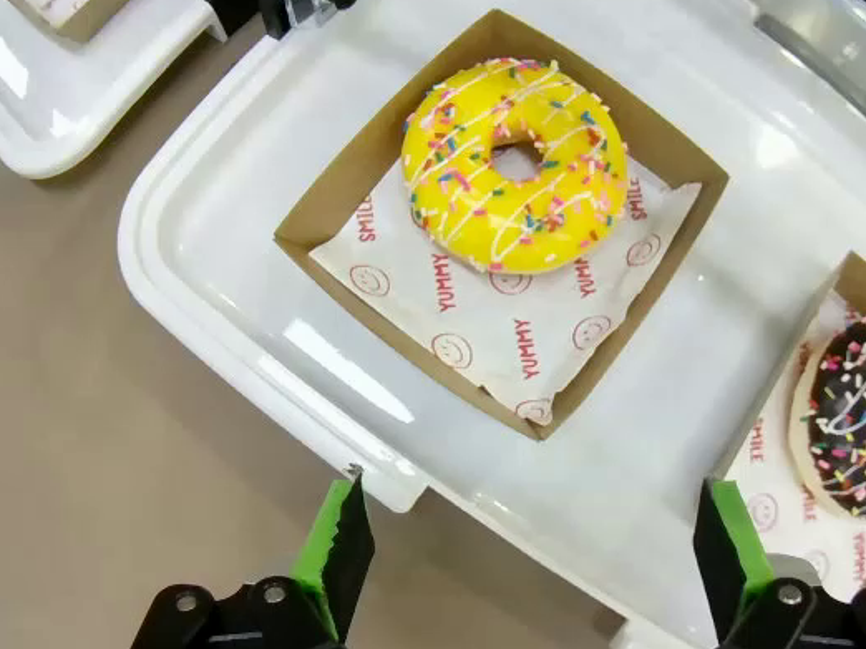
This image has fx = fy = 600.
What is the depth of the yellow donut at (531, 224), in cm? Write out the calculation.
Physical span ~ 9.0 cm
Edge pixels: (407, 181), (624, 150)
Apparent span = sqrt((624 - 407)**2 + (181 - 150)**2) = 219 px
Depth = focal length * physical span / apparent span = 600 * 9.0 / 219 = 24.7 cm
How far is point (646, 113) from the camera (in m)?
0.245
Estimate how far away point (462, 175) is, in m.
0.225
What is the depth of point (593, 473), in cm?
24.3
